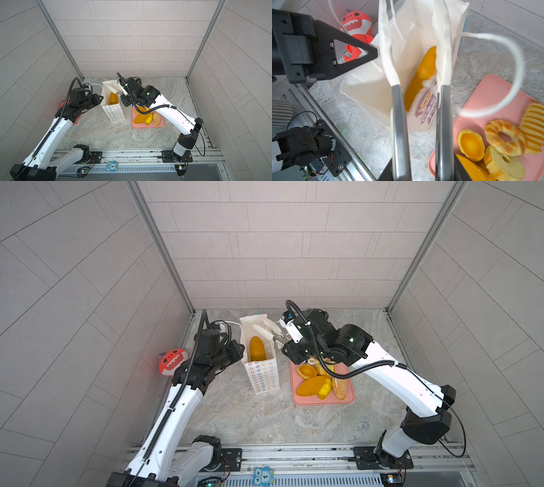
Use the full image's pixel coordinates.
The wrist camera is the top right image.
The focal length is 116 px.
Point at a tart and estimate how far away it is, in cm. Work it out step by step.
Location: (470, 144)
Edges: (460, 148), (482, 141)
Size in the image = √((482 - 460)² + (148 - 141)²) = 23 px
Actual size ≈ 6.9 cm
Distance from the camera = focal length · actual size / size in the image = 116 · 6.9 / 23 = 34.8 cm
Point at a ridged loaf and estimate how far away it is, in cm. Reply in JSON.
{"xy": [535, 121], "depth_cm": 33.9}
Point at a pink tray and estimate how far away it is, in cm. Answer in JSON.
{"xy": [497, 87], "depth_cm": 41.2}
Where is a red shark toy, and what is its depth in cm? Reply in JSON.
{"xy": [356, 25], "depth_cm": 45.1}
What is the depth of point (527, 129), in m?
0.34
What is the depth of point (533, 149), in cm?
32.4
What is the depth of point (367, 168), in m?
0.39
